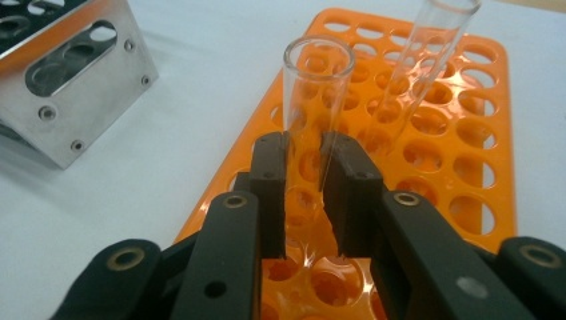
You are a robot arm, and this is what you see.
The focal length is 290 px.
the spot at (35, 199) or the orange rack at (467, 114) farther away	spot at (35, 199)
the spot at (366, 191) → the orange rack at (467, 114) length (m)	0.103
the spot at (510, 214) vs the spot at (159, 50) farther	spot at (159, 50)
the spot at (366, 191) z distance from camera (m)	0.076
